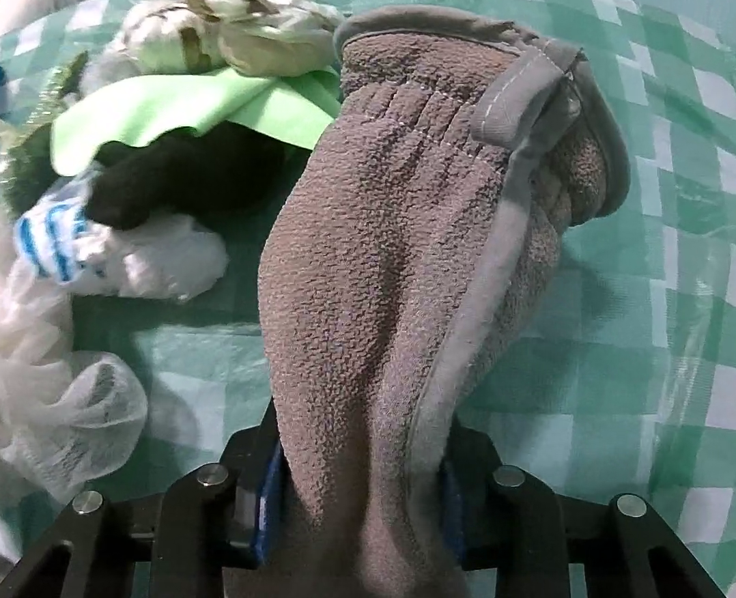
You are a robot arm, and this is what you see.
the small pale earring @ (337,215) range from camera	small pale earring not visible
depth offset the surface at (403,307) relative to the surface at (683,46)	-9.6 centimetres
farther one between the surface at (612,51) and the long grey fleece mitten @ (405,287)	the surface at (612,51)
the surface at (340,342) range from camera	8.6 centimetres
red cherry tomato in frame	no
